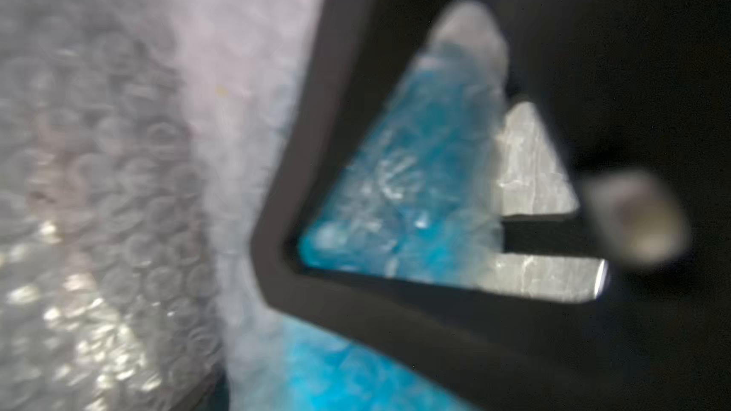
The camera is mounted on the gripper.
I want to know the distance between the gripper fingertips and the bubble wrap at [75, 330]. ~7.7 centimeters.
